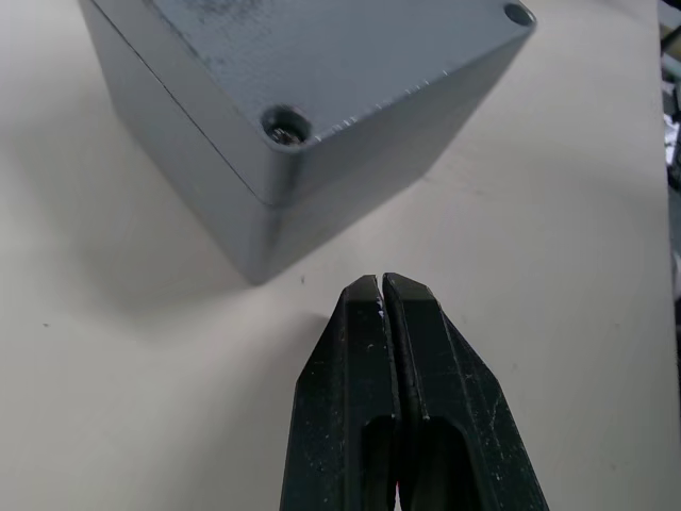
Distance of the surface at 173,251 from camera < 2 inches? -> No
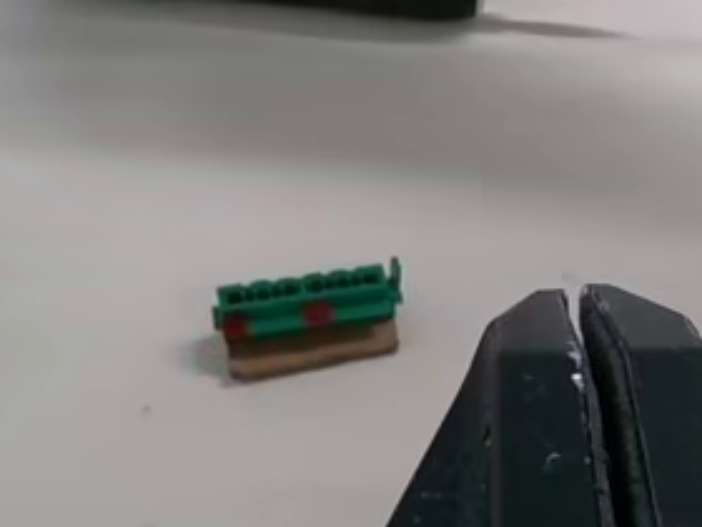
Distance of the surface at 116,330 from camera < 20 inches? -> Yes
